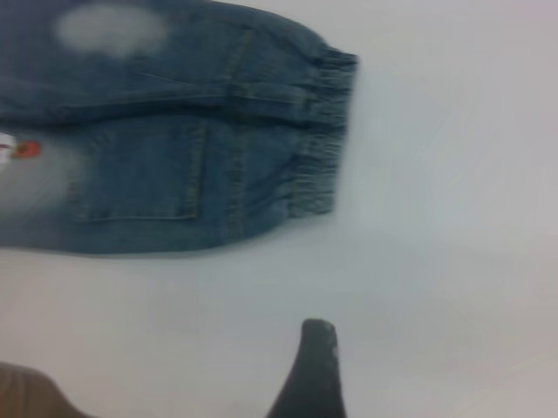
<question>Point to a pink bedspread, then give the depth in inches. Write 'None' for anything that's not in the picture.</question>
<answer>None</answer>
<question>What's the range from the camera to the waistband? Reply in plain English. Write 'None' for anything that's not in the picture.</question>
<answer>The z-distance from the camera to the waistband is 19.6 inches.</answer>
